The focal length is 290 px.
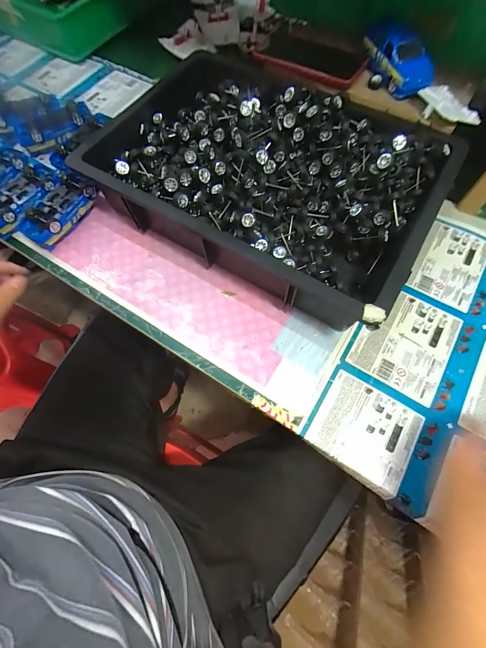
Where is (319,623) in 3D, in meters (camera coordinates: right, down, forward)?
(0.143, 0.564, 0.546)

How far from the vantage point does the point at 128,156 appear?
394 millimetres

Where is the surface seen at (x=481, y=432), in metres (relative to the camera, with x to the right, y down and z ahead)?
(0.277, 0.127, 0.338)

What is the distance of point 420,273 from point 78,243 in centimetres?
52.5

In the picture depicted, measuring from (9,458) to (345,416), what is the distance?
1.517 ft

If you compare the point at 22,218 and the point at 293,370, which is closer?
the point at 293,370

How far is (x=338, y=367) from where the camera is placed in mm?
368

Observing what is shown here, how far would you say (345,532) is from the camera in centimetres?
71.5

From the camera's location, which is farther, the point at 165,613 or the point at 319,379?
the point at 319,379

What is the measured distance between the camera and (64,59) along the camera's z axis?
29.10 inches

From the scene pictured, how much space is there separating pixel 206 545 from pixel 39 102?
0.853 m

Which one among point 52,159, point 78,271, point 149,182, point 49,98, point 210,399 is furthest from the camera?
point 210,399

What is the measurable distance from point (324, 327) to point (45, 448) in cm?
43.8

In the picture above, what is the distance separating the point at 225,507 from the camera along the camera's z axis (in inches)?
15.06

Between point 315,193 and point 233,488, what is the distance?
1.394ft

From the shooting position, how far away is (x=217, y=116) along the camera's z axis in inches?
16.96

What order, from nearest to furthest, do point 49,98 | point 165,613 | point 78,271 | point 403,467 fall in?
point 165,613
point 403,467
point 78,271
point 49,98

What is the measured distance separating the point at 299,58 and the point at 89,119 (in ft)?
1.312

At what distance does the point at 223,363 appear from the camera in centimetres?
37.0

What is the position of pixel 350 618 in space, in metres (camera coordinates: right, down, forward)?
(0.195, 0.536, 0.527)

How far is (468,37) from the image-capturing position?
50.8 centimetres

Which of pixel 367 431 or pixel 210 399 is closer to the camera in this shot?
pixel 367 431

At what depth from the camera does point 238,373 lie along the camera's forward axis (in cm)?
36.5
